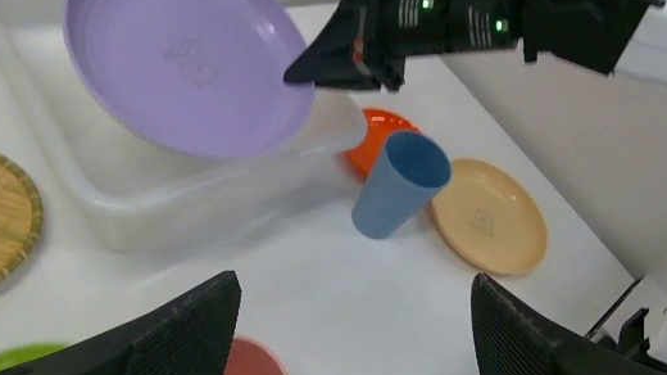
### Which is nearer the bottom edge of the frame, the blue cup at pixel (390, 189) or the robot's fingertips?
The robot's fingertips are nearer the bottom of the frame than the blue cup at pixel (390, 189).

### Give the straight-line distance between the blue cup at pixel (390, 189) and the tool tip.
The blue cup at pixel (390, 189) is 41.4 cm away.

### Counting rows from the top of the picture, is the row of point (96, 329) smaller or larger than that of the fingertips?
The row number is larger for point (96, 329).

